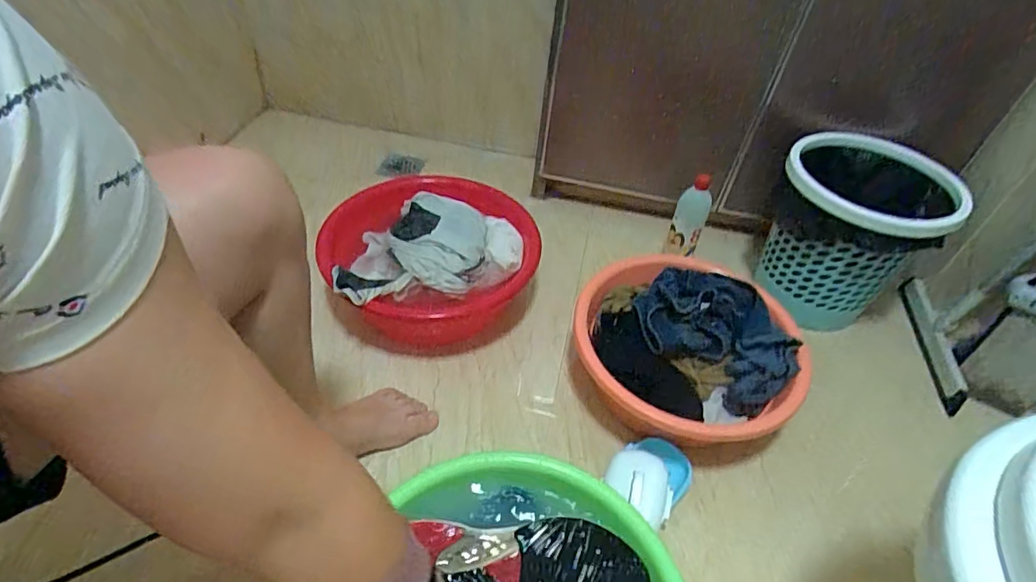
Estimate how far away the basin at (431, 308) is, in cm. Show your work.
Opposite edges: (315, 260), (541, 260)
Actual size: about 40.3 cm
Size in pixels = 541 - 315 = 226 px
Focal length: about 540 px
Distance from the camera = focal length * actual size / size in pixels = 540 * 40.3 / 226 = 96.3 cm
